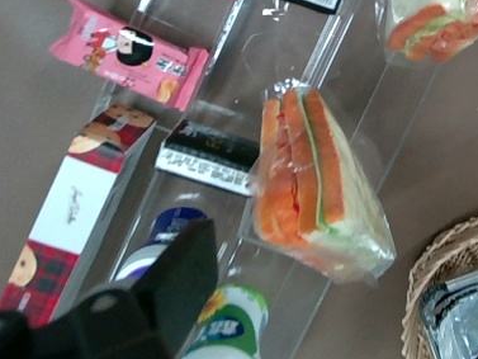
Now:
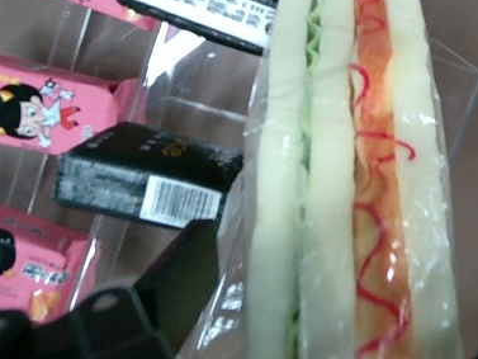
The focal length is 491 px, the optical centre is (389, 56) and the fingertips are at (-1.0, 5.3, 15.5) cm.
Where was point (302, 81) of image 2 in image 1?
out of view
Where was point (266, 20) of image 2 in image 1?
out of view
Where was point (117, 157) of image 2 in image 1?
out of view
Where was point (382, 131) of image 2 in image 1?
out of view
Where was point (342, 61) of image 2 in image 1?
out of view
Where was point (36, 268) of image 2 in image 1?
[165, 62]
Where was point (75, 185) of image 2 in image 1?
out of view
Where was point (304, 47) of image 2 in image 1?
out of view
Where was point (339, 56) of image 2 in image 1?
out of view
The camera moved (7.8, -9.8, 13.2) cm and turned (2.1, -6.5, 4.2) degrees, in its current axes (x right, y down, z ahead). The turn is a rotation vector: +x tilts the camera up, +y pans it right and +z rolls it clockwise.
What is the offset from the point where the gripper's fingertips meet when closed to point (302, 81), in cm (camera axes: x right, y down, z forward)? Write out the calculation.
Same point in image 1: out of view, so can't triangulate
Depth ≈ 15.3 cm
Right of the camera = (x - centre x) × depth / focal length = (302 - 389) × 15.3 / 491 = -2.7 cm
Down from the camera = (y - centre y) × depth / focal length = (81 - 56) × 15.3 / 491 = 0.8 cm
Offset = (right, down, depth) - fingertips = (-2.7, 0.8, 15.3) - (-1.0, 5.3, 15.5) = (-1.7, -4.5, -0.2) cm
Between the fingers? no
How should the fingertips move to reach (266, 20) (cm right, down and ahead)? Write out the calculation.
Same point in image 1: out of view, so can't triangulate
Depth ≈ 20.7 cm
Right of the camera = (x - centre x) × depth / focal length = (266 - 389) × 20.7 / 491 = -5.2 cm
Down from the camera = (y - centre y) × depth / focal length = (20 - 56) × 20.7 / 491 = -1.5 cm
Offset = (right, down, depth) - fingertips = (-5.2, -1.5, 20.7) - (-1.0, 5.3, 15.5) = (-4.2, -6.8, 5.2) cm
Between the fingers? no
